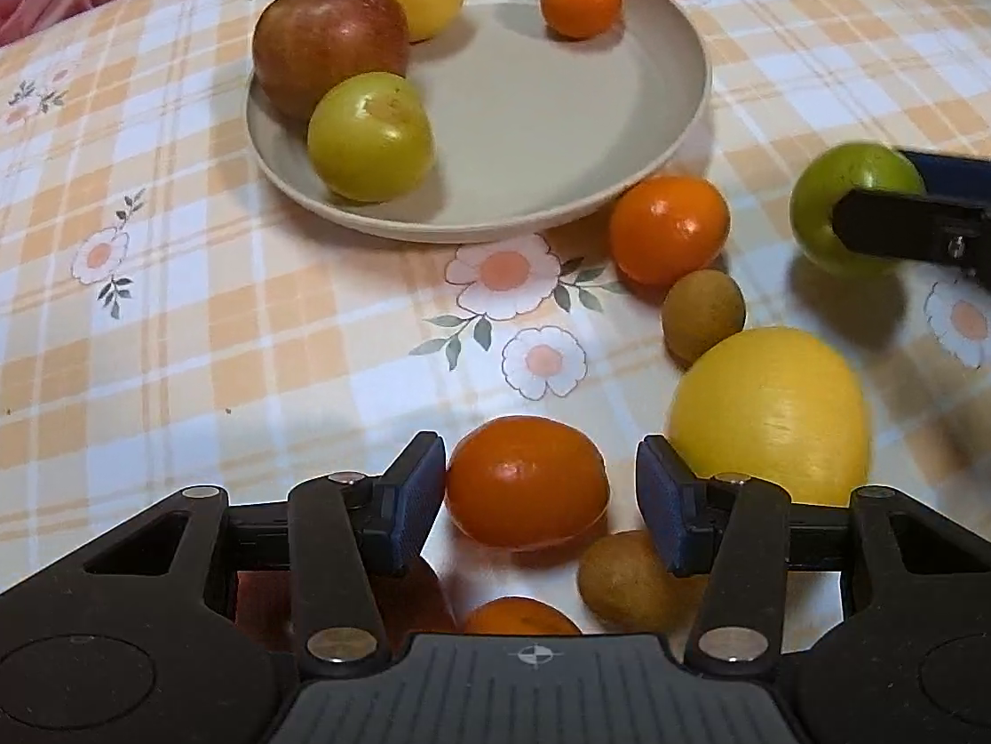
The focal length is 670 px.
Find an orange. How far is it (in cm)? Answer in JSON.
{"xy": [667, 230], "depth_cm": 20.7}
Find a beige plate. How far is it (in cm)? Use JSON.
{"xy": [552, 151], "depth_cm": 26.2}
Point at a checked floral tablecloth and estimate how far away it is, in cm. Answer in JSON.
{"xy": [106, 314], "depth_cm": 22.8}
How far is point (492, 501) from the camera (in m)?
0.147
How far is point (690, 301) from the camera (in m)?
0.199
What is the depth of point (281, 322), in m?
0.224
